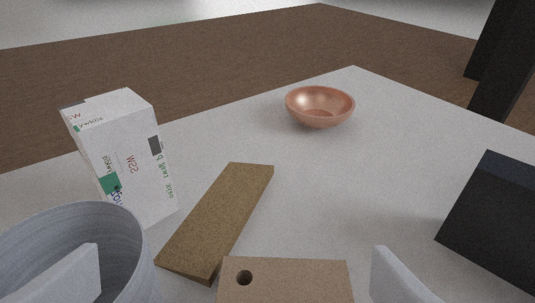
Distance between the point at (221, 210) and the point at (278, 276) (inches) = 3.7
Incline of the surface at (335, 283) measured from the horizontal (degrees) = 0
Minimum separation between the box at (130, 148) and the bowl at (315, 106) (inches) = 7.3
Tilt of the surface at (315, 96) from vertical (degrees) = 33
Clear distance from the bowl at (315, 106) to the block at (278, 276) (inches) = 7.6
